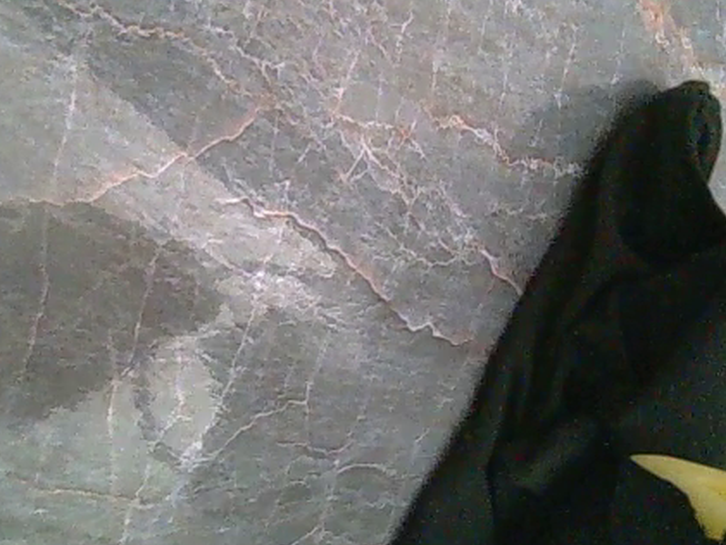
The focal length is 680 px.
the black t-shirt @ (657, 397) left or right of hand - Right
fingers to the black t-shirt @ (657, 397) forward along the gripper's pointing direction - 4.3 centimetres
